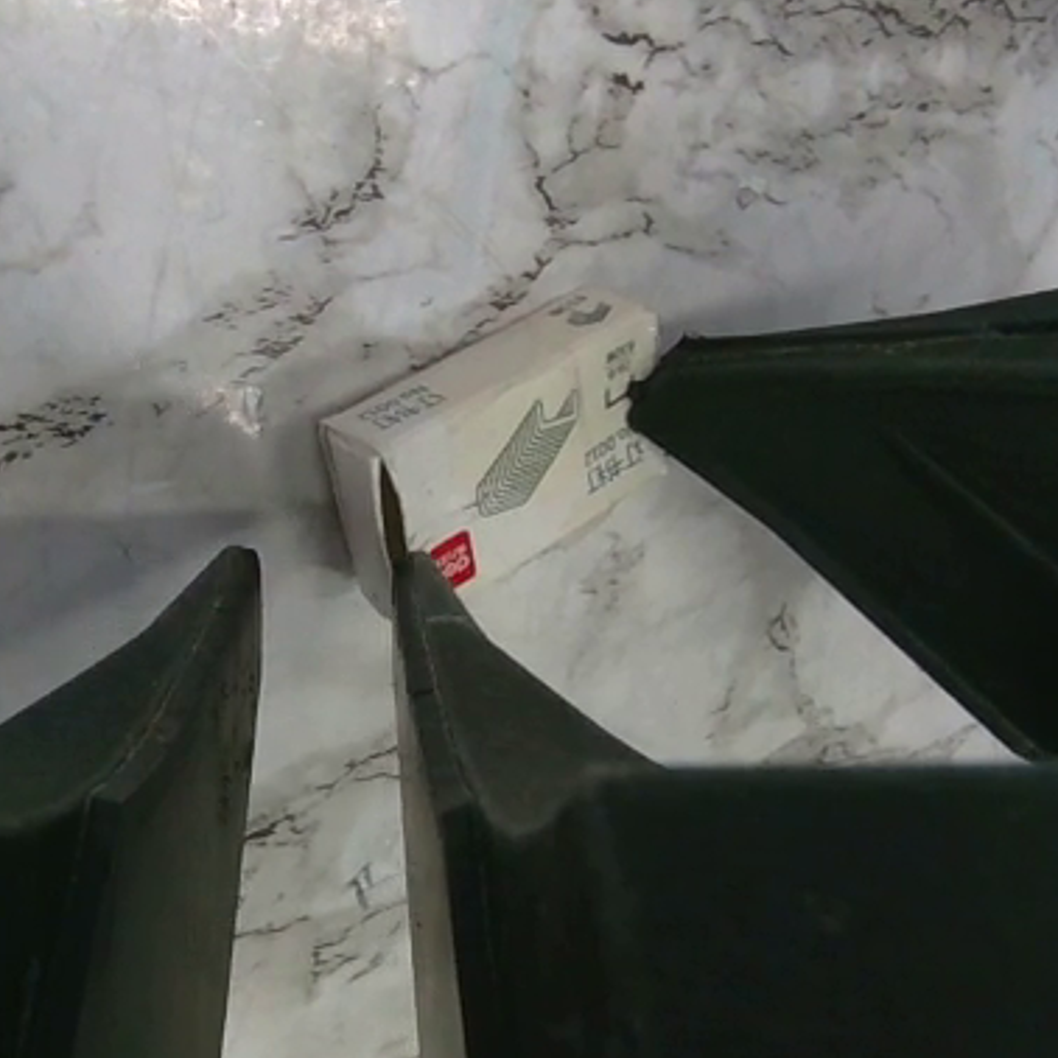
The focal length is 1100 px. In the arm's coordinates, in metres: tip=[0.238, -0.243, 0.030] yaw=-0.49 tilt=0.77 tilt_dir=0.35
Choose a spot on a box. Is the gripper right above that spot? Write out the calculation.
Box: at (480, 460)
Where the gripper would land: (263, 533)
Offset right in the picture ≈ 0.028 m
Offset up in the picture ≈ 0.011 m
Picture right, in the arm's axes = (cos(yaw), sin(yaw)) = (cos(-0.49), sin(-0.49)) = (0.882, -0.471)
Picture up, in the arm's axes = (-sin(yaw), cos(yaw)) = (0.471, 0.882)
Move = offset right * picture right + offset up * picture up = 0.028 * (0.882, -0.471) + 0.011 * (0.471, 0.882) = (0.030, -0.003) m
New position = tip + move = (0.238, -0.243) + (0.030, -0.003) = (0.268, -0.246) m
Length of the move = sqrt(0.030^2 + (-0.003)^2) = 0.030 m
Lined up (within 0.02 m)? 0.030 >= 0.02, so no
